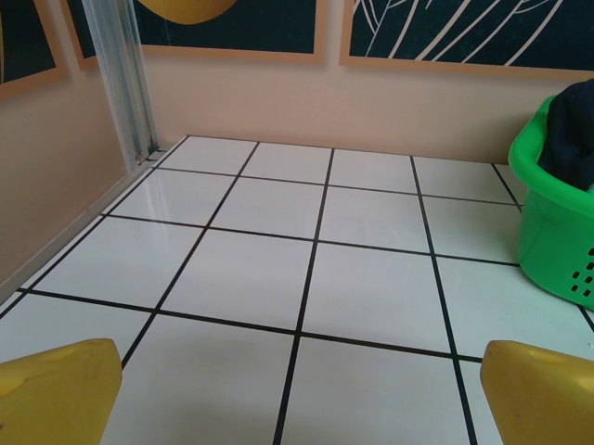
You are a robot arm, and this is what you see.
pixel (518, 194) z-depth - 396 millimetres
pixel (86, 294) distance from lens - 263 millimetres
dist pixel (273, 19) to pixel (288, 46) - 33 millimetres
